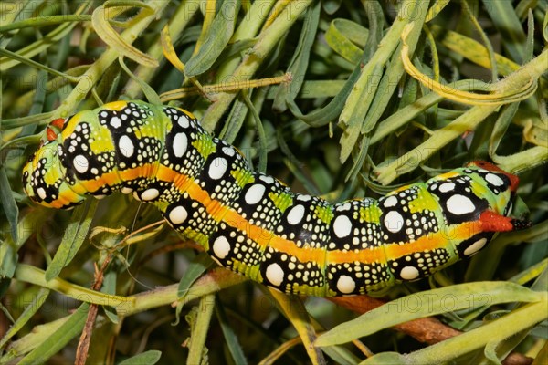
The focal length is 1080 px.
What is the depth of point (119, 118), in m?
0.160
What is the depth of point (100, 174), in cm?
16.0
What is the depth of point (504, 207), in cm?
16.4
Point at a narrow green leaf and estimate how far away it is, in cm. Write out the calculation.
Position in the image: (429, 307)
Edges: (316, 340), (542, 293)
Apparent size = sqrt((542 - 316)**2 + (340 - 293)**2) = 231 px
True size ~ 3.3 cm
Distance = focal length * true size / apparent size = 1080 * 3.3 / 231 = 15.4 cm
